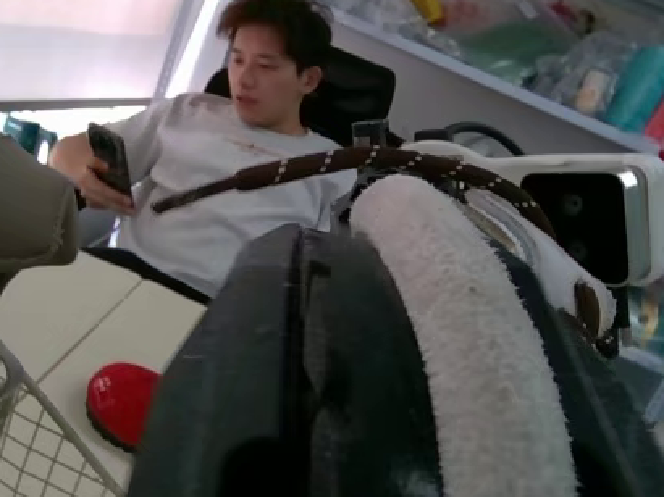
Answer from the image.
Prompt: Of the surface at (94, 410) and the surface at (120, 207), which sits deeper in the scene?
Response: The surface at (120, 207)

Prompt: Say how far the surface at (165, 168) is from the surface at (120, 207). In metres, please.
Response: 0.212 m

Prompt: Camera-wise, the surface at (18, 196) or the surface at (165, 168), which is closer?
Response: The surface at (18, 196)

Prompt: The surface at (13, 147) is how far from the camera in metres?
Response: 0.196 m

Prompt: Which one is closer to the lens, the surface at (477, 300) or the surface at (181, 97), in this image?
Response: The surface at (477, 300)

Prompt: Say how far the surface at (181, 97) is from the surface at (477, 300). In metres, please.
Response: 1.226 m

